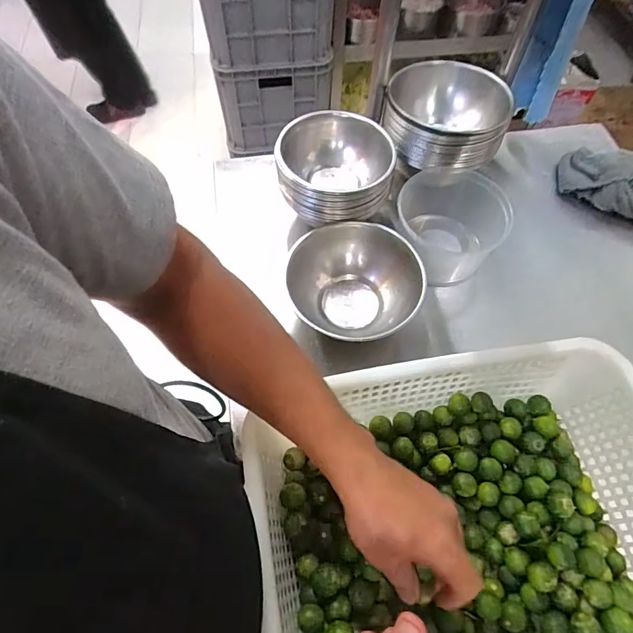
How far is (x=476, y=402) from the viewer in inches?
18.36

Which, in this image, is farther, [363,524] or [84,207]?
[363,524]

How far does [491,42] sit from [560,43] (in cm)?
96.0

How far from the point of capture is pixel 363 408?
45.4 cm

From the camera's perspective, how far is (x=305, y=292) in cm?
51.3

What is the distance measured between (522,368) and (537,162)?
1.481ft

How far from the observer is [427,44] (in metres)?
1.441

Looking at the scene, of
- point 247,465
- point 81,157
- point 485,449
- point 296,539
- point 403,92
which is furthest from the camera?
point 403,92

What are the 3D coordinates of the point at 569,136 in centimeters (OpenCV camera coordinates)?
(43.6, -30.9, 73.5)

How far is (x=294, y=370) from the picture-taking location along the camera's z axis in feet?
1.113

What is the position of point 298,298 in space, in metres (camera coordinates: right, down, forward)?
(-0.021, -0.021, 0.505)

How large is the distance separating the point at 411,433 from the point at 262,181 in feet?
1.685

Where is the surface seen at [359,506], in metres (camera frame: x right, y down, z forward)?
(0.032, 0.145, 0.325)

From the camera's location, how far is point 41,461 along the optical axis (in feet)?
0.508

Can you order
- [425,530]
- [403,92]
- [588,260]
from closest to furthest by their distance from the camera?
[425,530], [403,92], [588,260]

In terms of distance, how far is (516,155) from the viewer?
0.735 metres

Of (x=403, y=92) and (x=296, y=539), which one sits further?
(x=403, y=92)

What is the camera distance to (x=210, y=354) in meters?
0.332

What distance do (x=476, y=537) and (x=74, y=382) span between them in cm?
41.4

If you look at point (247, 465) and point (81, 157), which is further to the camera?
point (247, 465)

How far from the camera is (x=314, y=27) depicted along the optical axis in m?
1.216

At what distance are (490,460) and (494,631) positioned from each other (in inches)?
6.05

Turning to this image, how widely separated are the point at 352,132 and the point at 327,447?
1.443 ft
